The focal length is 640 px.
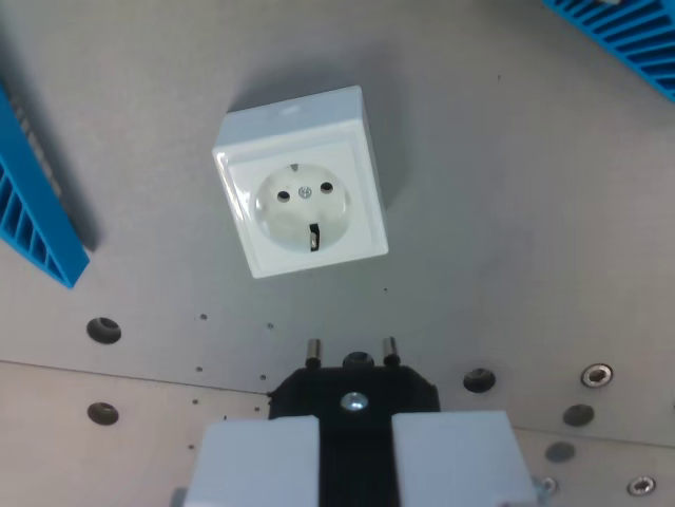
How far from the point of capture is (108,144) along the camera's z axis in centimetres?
29.4

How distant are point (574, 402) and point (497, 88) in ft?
0.640

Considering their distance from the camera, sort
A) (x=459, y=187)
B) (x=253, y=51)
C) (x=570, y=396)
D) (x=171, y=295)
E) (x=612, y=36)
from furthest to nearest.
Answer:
(x=570, y=396)
(x=171, y=295)
(x=459, y=187)
(x=253, y=51)
(x=612, y=36)

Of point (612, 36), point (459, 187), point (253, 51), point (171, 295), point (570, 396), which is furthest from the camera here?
point (570, 396)

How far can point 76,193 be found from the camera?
0.306 meters

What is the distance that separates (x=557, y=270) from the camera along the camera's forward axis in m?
0.333

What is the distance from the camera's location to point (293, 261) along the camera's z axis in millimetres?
271

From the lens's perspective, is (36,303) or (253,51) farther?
(36,303)

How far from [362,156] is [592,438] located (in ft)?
0.818

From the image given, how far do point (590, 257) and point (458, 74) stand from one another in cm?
11.9

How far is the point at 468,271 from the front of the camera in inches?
13.07

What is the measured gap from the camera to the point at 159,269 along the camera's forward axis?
1.072ft

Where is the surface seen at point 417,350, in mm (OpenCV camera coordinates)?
(42, 51, 355)

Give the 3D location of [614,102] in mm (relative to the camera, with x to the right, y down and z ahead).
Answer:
(123, -70, 291)

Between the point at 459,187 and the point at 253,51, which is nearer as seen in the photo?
the point at 253,51

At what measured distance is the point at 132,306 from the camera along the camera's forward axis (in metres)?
0.337

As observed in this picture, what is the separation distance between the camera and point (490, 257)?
32.8 cm

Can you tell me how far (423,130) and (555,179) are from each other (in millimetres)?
69

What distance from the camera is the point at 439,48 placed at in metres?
0.278

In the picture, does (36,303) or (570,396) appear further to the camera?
(570,396)

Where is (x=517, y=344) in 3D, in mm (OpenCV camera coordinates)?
(98, 48, 355)

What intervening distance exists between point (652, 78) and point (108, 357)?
0.299 meters

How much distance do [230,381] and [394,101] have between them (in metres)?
0.182
